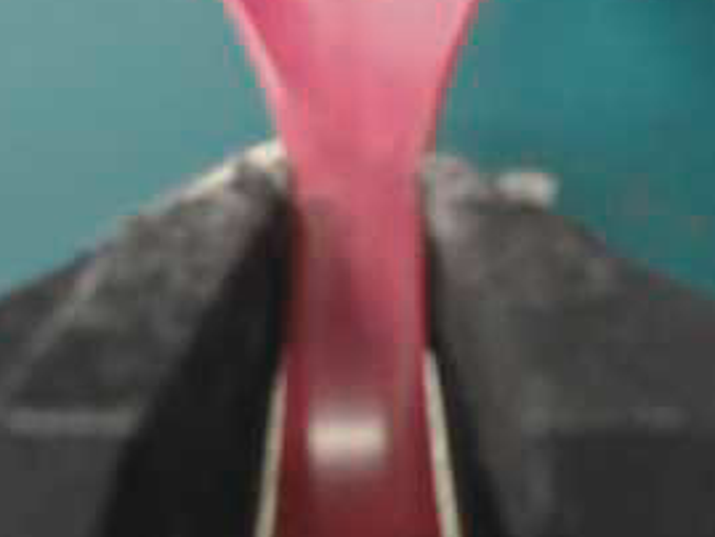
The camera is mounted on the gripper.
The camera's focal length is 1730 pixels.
(1) In this image, is point <671, 357> over 20 centimeters away from the camera? Write 1 for yes and 0 for no.
Solution: 0
(2) whats closer to the camera point <22, 22> or point <394, 179>
Solution: point <394, 179>
(3) Please determine whether point <652, 179> is closer to the camera than point <166, 17>. Write 1 for yes and 0 for no.
Solution: 1
(4) Please estimate how far point <394, 179> lies from point <671, 357>.
Solution: about 6.8 centimeters
(5) Is point <389, 325> more remote from the camera than point <182, 62>? Write 1 for yes and 0 for no.
Solution: 0
(6) Kindly provide the distance between point <389, 325> and point <22, 22>.
Solution: about 22.0 centimeters
(7) What's the straight distance from point <182, 62> over to point <166, 17>?
Solution: about 1.4 centimeters
